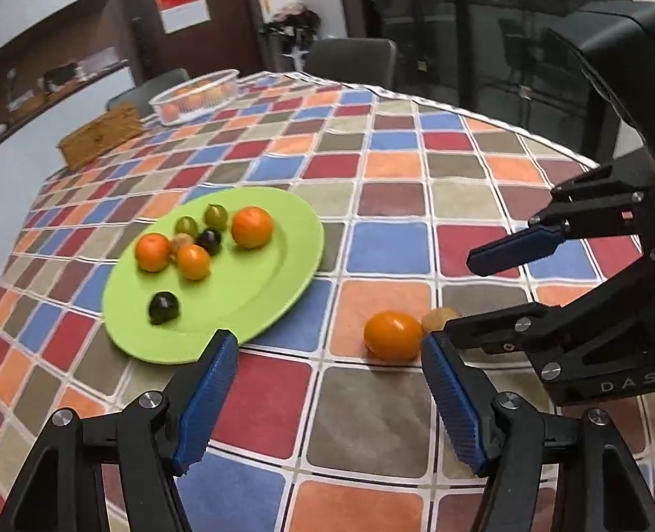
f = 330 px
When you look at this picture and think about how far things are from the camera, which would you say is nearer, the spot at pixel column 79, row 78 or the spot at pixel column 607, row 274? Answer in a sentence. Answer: Of the spot at pixel column 79, row 78 and the spot at pixel column 607, row 274, the lower depth value goes to the spot at pixel column 607, row 274.
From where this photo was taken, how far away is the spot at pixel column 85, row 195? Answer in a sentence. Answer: The spot at pixel column 85, row 195 is at a depth of 535 mm.
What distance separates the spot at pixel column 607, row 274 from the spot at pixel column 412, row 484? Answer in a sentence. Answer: As the crow flies, the spot at pixel column 607, row 274 to the spot at pixel column 412, row 484 is 236 mm.
